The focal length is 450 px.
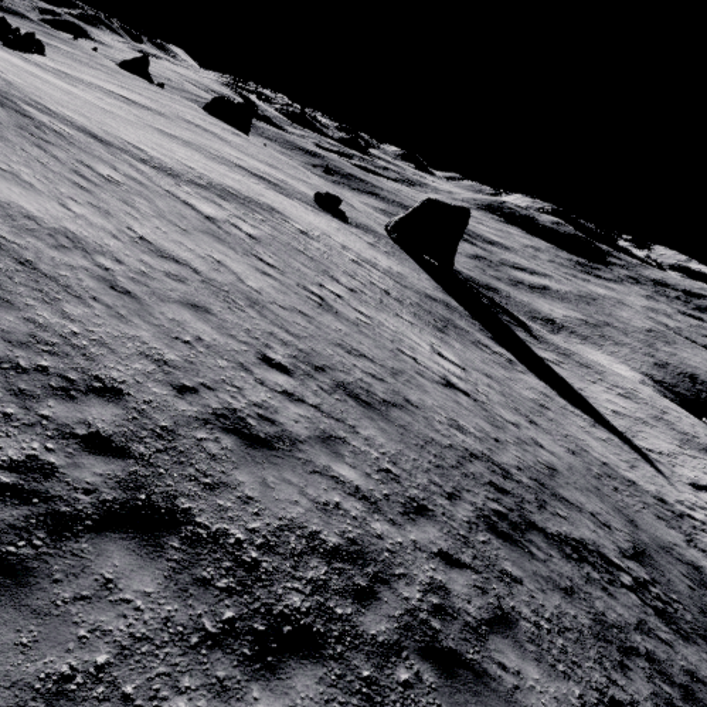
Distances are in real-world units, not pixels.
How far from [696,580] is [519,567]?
10.5m

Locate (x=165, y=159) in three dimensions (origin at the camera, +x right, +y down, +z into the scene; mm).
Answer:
(-9190, -9337, 21930)

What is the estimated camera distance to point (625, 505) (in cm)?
1722

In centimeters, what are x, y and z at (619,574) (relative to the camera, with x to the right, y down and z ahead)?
(670, 564, 1177)

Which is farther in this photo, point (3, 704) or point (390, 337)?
point (390, 337)

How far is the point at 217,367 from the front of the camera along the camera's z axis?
835 cm

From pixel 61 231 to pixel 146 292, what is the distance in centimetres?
215

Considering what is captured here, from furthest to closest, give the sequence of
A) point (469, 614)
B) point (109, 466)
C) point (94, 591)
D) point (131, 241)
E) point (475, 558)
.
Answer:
point (131, 241) → point (475, 558) → point (469, 614) → point (109, 466) → point (94, 591)

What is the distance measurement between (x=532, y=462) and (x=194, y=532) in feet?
39.6

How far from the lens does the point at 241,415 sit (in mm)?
7586

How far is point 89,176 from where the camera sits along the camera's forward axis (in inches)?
501

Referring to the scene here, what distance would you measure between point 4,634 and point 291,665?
2.75m

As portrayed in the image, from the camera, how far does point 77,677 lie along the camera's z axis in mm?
3428

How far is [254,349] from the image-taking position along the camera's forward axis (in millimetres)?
9818

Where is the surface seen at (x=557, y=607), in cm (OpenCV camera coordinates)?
(386, 486, 869)

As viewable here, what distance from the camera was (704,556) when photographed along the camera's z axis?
1820 centimetres

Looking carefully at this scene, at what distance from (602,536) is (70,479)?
13772mm

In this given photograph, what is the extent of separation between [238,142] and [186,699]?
65652 millimetres

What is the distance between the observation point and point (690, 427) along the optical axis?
38.9 m

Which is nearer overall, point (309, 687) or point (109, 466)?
point (309, 687)

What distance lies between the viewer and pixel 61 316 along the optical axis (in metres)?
6.88

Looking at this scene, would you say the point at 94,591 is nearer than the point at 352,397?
Yes

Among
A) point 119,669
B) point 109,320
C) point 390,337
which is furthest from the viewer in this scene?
point 390,337
